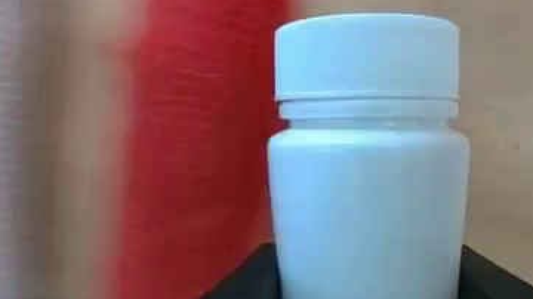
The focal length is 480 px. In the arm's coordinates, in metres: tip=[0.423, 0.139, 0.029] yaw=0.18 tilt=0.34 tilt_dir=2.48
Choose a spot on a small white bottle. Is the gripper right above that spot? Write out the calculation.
Small white bottle: at (366, 213)
Where the gripper would land: (375, 274)
Gap right in the picture ≈ 0.002 m
Gap up in the picture ≈ 0.018 m
Picture right, in the arm's axes = (cos(yaw), sin(yaw)) = (cos(0.18), sin(0.18)) = (0.984, 0.179)
Picture up, in the arm's axes = (-sin(yaw), cos(yaw)) = (-0.179, 0.984)
Move = gap right × picture right + gap up × picture up = 0.002 × (0.984, 0.179) + 0.018 × (-0.179, 0.984) = (-0.001, 0.018) m
New position = tip + move = (0.423, 0.139) + (-0.001, 0.018) = (0.422, 0.157) m
Length of the move = √((-0.001)² + 0.018²) = 0.018 m
Lined up (within 0.02 m)? 0.018 < 0.02, so yes
